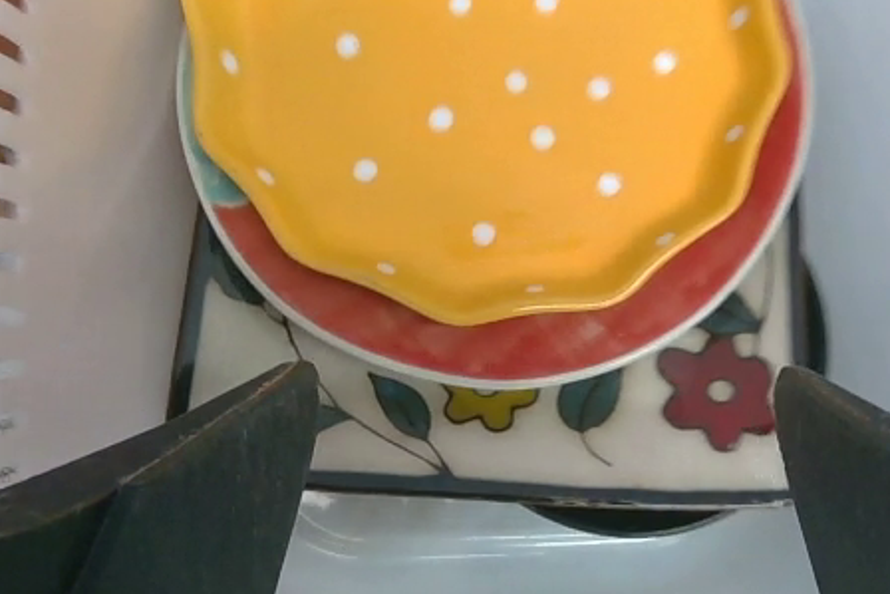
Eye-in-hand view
Prompt: Relative to the gripper, how far over to the left or right is the yellow polka-dot plate at (491, 50)? (in cm) Reply in plain English.
Response: Best guess: 2.0 cm left.

Prompt: what's the forward distance to the yellow polka-dot plate at (491, 50) from the fingertips along the approach axis
(in cm) Reply in plain English.
Response: 14.9 cm.

